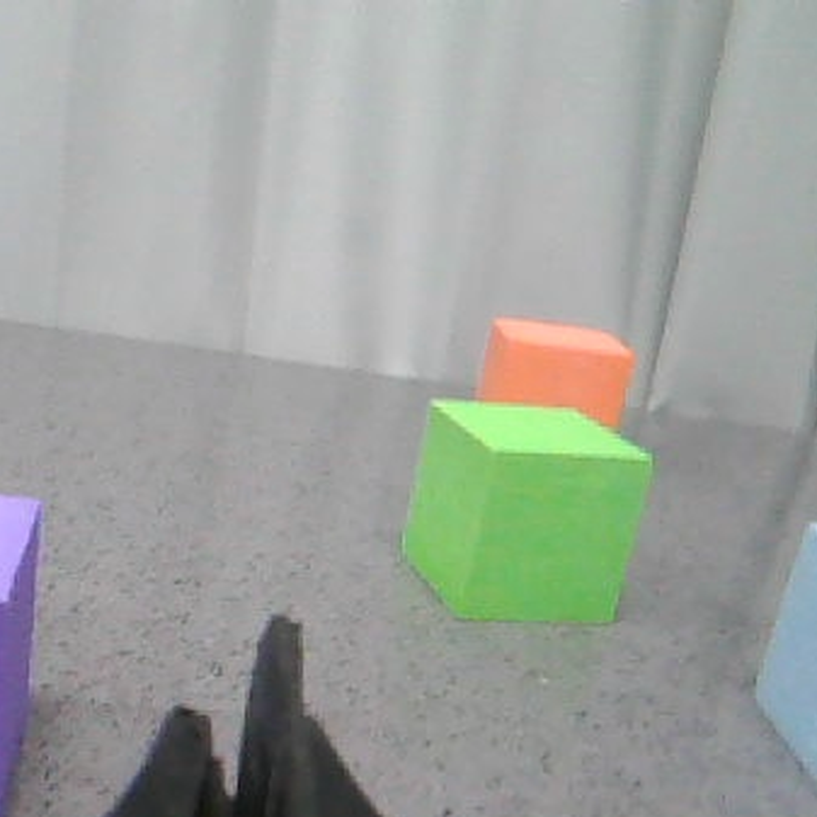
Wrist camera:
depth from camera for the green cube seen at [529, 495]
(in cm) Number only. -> 40.0
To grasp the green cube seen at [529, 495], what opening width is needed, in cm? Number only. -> 7.9
